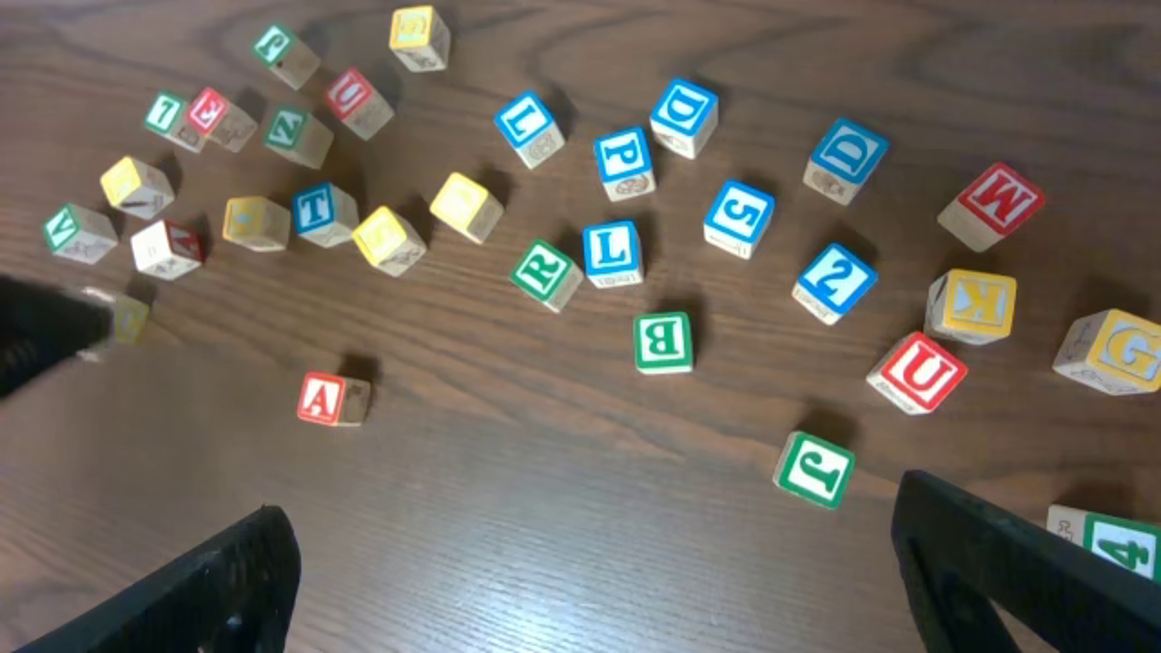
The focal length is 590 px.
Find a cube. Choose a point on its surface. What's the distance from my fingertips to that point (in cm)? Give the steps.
Where the fingertips would meet: at (573, 539), depth ~ 9.5 cm
Cube: at (837, 280), depth ~ 30.7 cm
Forward = object depth - fingertip depth = 30.7 - 9.5 = 21.2 cm
Right of the fingertips ~ 13.8 cm
Down from the fingertips ~ -5.7 cm
Straight-line distance = sqrt(forward**2 + right**2 + down**2) = sqrt(21.2**2 + 13.8**2 + (-5.7)**2) = 25.9 cm
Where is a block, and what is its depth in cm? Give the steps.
Pixel: (1111, 347)
Edges: (1101, 391), (1129, 314)
Span in the image = sqrt((1129 - 1101)**2 + (391 - 314)**2) = 82 px
Real span ~ 4.0 cm
Depth = focal length * real span / span in the image = 590 * 4.0 / 82 = 28.8 cm
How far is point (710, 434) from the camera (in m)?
0.338
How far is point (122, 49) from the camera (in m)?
0.509
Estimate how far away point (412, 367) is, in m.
0.388
